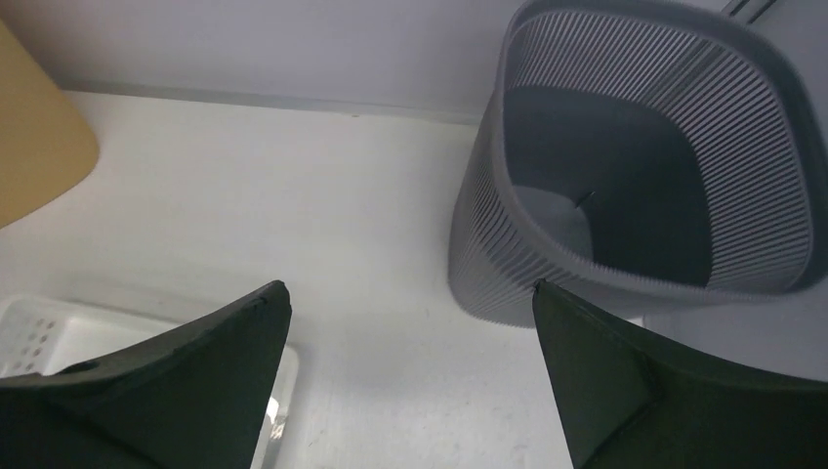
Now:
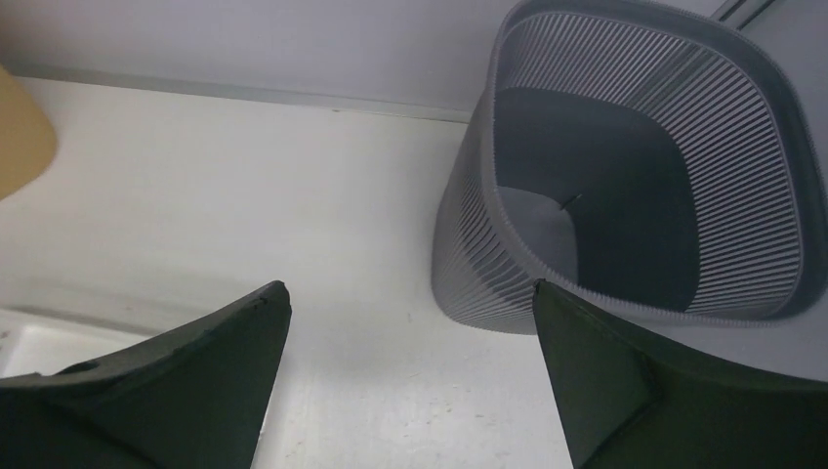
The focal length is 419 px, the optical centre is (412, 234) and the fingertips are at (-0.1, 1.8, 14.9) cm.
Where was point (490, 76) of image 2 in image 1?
[499, 75]
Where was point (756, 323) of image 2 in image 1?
[772, 298]
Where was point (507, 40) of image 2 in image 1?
[515, 39]
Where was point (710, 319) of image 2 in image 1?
[728, 295]
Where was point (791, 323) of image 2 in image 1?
[805, 297]
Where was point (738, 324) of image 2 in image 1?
[755, 299]
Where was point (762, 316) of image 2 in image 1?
[777, 290]
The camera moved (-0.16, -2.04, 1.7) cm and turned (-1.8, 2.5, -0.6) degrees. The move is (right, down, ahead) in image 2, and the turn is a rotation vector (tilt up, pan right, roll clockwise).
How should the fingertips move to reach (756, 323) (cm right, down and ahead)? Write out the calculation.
Same point in image 1: (772, 298)
Lens distortion: small
Corrected for the turn = (772, 298) rotated by (1.8, -2.5, 0.6) degrees = (739, 286)
Shift in y = 286 - 323 = -37 px
Pixels from centre = 286 - 234 = 52 px
Depth = (focal length * move down - pixels from centre * move ahead) / shift = (419 * (-2.04) - 52 * 1.7) / (-37) = (-854.76 - 88.4) / (-37) = -943.16 / (-37) = 25.5 cm
Right of the camera ≈ 21.4 cm
Down from the camera ≈ 5.6 cm
From the fingertips = (right, down, depth) - fingertips = (21.4, 5.6, 25.5) - (-0.1, 1.8, 14.9) = (21.5, 3.8, 10.6) cm
Is that point where the fingertips would close? no
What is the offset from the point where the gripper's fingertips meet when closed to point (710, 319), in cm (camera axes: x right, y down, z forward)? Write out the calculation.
Same point in image 1: (728, 295)
Lens distortion: small
Corrected for the turn = (728, 295) rotated by (1.8, -2.5, 0.6) degrees = (698, 283)
Shift in y = 283 - 319 = -36 px
Pixels from centre = 283 - 234 = 49 px
Depth = (focal length * move down - pixels from centre * move ahead) / shift = (419 * (-2.04) - 49 * 1.7) / (-36) = (-854.76 - 83.3) / (-36) = -938.06 / (-36) = 26.1 cm
Right of the camera ≈ 18.9 cm
Down from the camera ≈ 5.5 cm
From the fingertips = (right, down, depth) - fingertips = (18.9, 5.5, 26.1) - (-0.1, 1.8, 14.9) = (19.0, 3.7, 11.2) cm
Is that point where the fingertips would close? no
